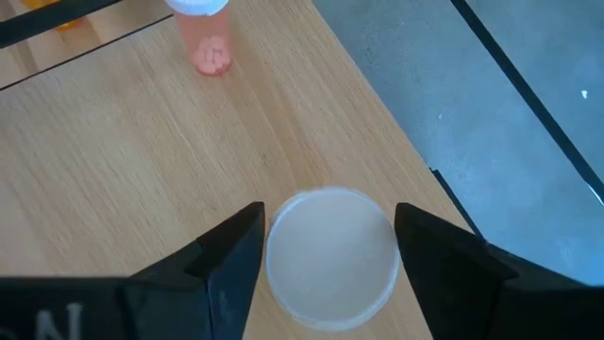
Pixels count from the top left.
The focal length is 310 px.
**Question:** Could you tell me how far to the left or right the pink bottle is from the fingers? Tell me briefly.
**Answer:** Probably 50 mm to the left.

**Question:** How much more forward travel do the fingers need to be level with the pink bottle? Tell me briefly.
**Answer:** 41 mm from the fingertips.

